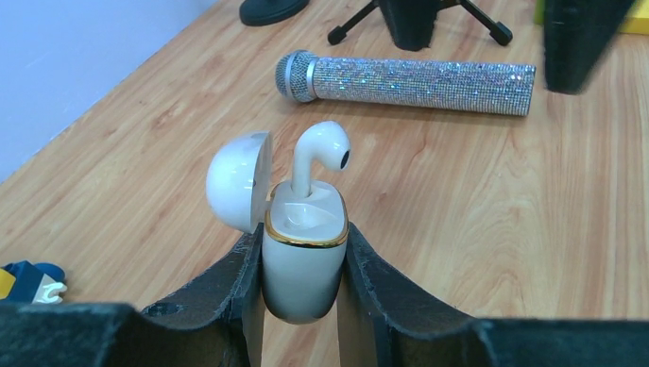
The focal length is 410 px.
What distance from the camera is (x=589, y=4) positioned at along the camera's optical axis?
0.081 meters

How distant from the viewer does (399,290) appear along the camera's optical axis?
0.288 ft

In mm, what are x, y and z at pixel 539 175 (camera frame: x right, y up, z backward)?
(149, 6, -288)

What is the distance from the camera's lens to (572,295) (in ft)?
0.748

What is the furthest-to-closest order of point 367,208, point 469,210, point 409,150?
point 409,150 > point 367,208 > point 469,210

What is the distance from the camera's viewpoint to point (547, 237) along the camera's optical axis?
25.5 centimetres

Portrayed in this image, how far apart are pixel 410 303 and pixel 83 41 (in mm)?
590

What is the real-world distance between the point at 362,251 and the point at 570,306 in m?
0.172

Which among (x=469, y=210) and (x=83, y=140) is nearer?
(x=469, y=210)

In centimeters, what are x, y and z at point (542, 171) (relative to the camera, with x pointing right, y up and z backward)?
(15.2, 0.9, -29.0)

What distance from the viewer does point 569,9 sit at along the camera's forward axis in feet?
0.273

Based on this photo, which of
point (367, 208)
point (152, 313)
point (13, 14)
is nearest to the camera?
point (152, 313)

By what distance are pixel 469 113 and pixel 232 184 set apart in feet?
0.970

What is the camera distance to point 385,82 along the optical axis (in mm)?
352

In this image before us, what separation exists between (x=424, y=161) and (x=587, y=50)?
23.8cm

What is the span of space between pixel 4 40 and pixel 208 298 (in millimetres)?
531

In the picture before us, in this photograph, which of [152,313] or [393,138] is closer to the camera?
[152,313]

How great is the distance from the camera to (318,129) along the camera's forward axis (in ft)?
0.426

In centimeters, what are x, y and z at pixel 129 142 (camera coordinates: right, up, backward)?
(-22.0, 4.6, -45.2)

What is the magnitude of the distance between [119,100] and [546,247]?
51.7cm

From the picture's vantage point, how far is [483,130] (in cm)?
33.2

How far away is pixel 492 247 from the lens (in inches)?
10.22

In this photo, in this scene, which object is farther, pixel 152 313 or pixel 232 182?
pixel 232 182
